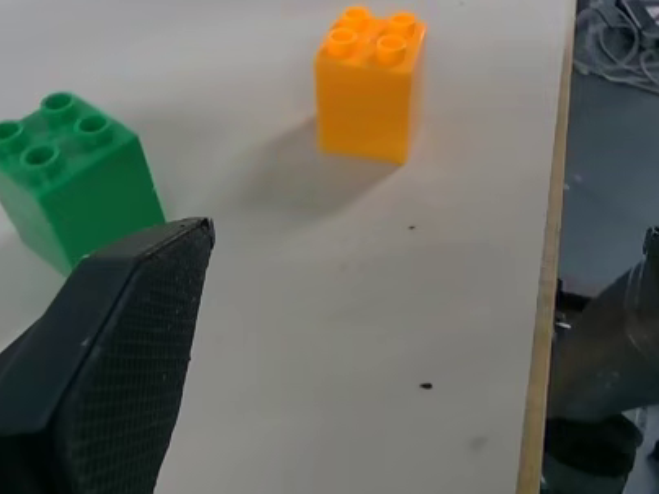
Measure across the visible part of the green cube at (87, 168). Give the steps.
Actual span: about 4.4 cm
Edges: (6, 213), (139, 140)
Span in pixels = sqrt((139 - 6)^2 + (213 - 140)^2) = 152 px
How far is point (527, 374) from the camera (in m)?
0.157
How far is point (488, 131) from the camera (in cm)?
22.6
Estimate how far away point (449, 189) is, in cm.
20.6
